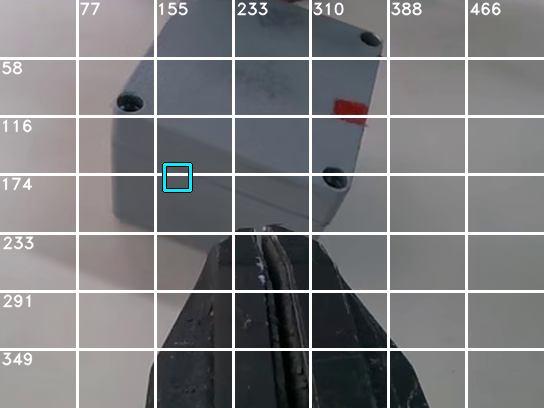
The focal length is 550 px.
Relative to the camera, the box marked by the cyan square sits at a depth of 174 mm.
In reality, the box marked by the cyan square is 73 mm wide.
